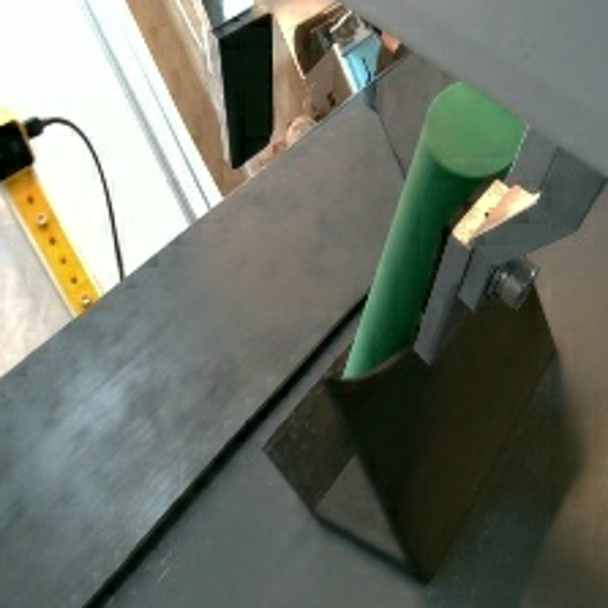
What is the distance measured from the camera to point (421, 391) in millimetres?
168

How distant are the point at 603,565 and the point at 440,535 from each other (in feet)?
0.18

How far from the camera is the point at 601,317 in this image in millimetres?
214

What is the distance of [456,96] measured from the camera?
141 millimetres

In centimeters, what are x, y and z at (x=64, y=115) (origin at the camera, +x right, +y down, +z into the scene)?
(-29.8, -17.5, 52.8)

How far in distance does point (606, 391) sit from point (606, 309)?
2.03 inches

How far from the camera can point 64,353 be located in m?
0.41

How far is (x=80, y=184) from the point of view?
0.54 meters

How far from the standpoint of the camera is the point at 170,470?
0.35m

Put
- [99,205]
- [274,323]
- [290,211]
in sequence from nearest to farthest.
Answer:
[274,323] < [290,211] < [99,205]

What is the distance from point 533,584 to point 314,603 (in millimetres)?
93

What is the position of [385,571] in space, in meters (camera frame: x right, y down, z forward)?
(0.035, 0.085, 0.179)

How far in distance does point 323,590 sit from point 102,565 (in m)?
0.20

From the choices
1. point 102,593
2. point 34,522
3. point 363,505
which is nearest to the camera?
point 363,505

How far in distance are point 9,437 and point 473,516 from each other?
0.38m

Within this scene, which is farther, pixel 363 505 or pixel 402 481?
pixel 363 505

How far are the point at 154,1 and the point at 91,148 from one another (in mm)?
2982

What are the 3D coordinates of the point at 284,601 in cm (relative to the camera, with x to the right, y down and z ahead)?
(-0.9, 10.7, 20.2)

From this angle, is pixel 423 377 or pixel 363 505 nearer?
pixel 423 377

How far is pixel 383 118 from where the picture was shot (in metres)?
0.61

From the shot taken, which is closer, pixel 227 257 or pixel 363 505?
pixel 363 505

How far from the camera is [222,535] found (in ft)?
0.92

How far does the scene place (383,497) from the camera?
0.16 meters
